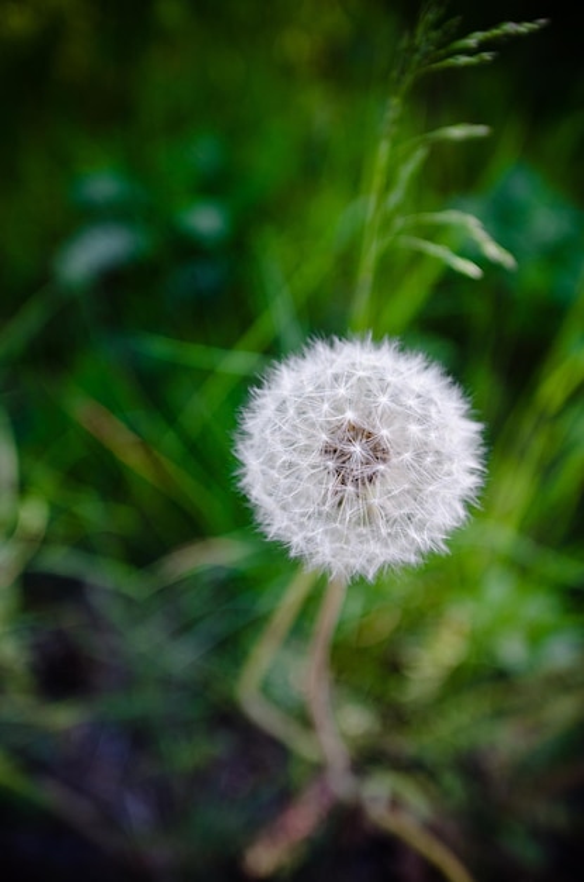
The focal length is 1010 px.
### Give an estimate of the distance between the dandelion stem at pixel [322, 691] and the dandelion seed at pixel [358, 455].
approximately 9.2 centimetres

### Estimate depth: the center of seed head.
approximately 17.9 centimetres

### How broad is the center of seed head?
approximately 1.1 centimetres

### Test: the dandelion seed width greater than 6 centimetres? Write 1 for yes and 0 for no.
0

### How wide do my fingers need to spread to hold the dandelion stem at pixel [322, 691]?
approximately 0.5 centimetres

